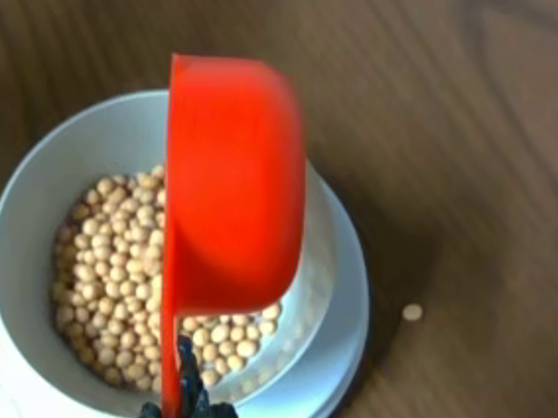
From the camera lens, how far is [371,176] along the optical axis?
324 millimetres

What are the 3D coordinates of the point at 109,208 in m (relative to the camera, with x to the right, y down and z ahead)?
(-0.069, -0.001, 0.252)

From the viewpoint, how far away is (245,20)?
1.159 ft

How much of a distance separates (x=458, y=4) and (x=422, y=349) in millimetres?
186

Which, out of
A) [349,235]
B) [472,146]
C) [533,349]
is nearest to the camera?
[349,235]

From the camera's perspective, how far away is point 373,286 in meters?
0.30

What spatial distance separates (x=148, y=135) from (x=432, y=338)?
0.15 m

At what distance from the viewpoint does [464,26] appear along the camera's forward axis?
1.182ft

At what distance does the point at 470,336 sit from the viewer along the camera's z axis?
29.9 centimetres

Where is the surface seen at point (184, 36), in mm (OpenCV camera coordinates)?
(-52, -93, 347)

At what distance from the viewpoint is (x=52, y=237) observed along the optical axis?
0.800 feet

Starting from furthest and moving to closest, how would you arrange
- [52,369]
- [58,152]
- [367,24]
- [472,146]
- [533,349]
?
[367,24]
[472,146]
[533,349]
[58,152]
[52,369]

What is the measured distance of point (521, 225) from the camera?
1.051 ft

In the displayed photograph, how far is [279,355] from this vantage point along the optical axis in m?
0.22

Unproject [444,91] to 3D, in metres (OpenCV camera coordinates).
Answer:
(0.081, -0.059, 0.345)

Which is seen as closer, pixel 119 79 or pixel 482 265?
pixel 482 265

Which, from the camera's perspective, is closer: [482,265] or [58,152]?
[58,152]

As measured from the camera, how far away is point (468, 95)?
13.57 inches

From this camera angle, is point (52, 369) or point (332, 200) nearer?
point (52, 369)

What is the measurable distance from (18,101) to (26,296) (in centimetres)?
14.4

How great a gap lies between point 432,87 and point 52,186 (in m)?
0.20

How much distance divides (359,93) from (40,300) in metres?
0.19

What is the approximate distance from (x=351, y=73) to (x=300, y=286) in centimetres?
14.9
